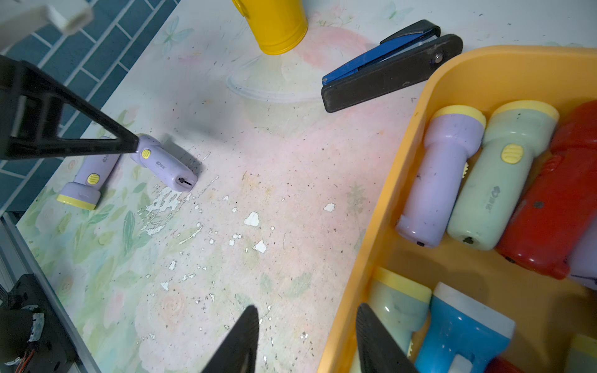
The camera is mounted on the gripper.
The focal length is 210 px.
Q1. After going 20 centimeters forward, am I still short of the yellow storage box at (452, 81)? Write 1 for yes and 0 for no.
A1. 0

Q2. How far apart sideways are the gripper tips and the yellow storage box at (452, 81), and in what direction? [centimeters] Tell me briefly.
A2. 13.1 centimeters to the right, approximately.

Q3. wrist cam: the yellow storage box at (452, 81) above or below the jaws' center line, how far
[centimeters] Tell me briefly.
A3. 8.8 centimeters up in the wrist view.

